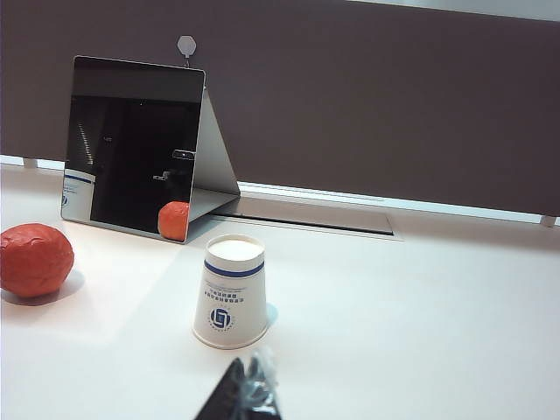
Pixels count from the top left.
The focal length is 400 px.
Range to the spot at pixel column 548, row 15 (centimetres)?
69.0 cm

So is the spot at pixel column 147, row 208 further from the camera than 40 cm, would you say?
yes

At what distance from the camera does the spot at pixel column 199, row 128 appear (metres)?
0.532 m

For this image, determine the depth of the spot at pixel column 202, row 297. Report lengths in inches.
14.4 in

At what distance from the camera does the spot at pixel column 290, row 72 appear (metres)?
0.683 m

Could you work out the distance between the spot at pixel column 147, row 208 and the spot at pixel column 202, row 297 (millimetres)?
239 mm

